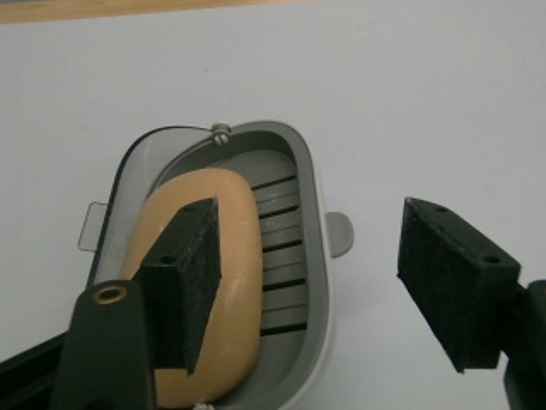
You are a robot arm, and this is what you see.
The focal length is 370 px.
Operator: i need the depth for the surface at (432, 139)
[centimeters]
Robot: 25.9 centimeters
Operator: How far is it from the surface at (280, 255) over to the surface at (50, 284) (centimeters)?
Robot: 11.5 centimeters
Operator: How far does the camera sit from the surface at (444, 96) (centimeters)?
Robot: 28.7 centimeters
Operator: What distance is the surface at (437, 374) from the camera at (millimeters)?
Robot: 169 millimeters
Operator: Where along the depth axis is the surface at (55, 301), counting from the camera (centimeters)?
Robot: 17.2 centimeters
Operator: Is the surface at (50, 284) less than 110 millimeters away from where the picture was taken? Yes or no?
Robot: no
